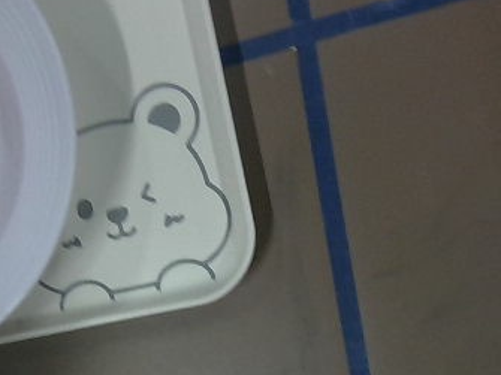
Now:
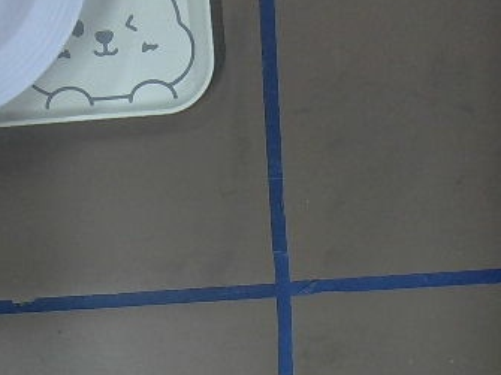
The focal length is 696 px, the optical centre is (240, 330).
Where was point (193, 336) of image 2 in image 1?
out of view
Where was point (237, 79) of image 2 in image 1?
[291, 244]
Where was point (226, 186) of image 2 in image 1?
out of view
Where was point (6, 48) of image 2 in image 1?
[9, 243]
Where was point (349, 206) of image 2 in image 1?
out of view
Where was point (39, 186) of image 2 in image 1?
out of view
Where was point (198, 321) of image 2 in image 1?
out of view
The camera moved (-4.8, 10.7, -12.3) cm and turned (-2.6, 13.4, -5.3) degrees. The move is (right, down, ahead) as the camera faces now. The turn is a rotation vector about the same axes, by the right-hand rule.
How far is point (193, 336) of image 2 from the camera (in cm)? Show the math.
Match in image 1: out of view, so can't triangulate
Depth ≈ 49.0 cm
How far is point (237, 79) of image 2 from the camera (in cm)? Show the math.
Match in image 1: (291, 244)
Lens distortion: small
With the camera's turn undone = (291, 244) rotated by (2.6, -13.4, 5.3) degrees = (137, 208)
Shift in y = 208 − 79 = 129 px
Pixels from centre = 208 − 330 = -122 px
Depth = (focal length × move down − pixels from centre × move ahead) ÷ shift = (696 × 10.7 − (-122) × (-12.3)) ÷ 129 = (7447.2 − 1500.6) ÷ 129 = 5946.6 ÷ 129 = 46.1 cm
